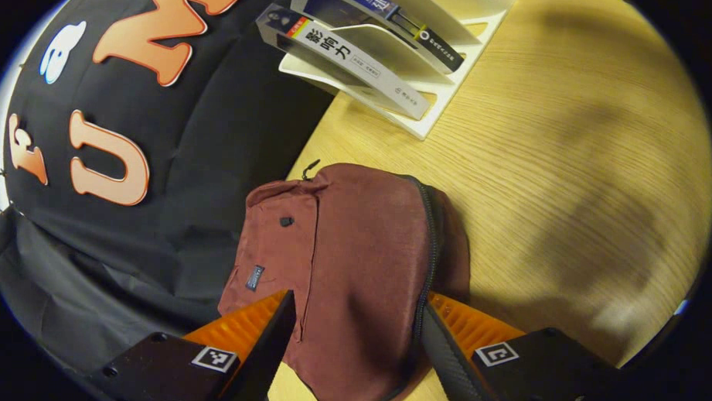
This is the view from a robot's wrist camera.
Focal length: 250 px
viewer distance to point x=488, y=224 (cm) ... 17.9
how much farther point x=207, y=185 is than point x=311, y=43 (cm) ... 38.7
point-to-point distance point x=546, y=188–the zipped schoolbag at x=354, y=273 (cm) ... 17.0
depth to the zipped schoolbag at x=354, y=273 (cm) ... 19.4
